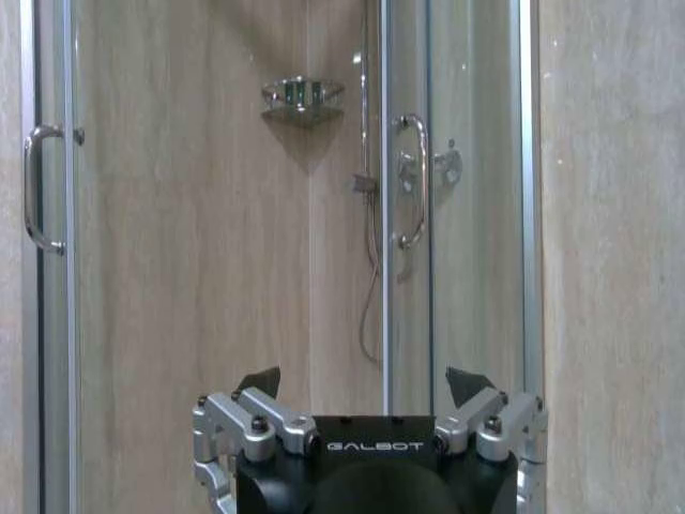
The camera's distance to the surface at [428, 426] comes out to 13.7 cm.
As for the surface at [55, 474] and the surface at [640, 489], the farther away is the surface at [55, 474].
The range from the camera to the surface at [124, 120] is 100.6 cm.
The depth of the surface at [18, 85] is 85.9 cm.
Measured from the camera, the surface at [368, 233] is 116.7 cm away.
The surface at [295, 194] is at a depth of 138.1 cm.
The surface at [368, 233] lies at a distance from the surface at [640, 489] of about 80.5 cm.
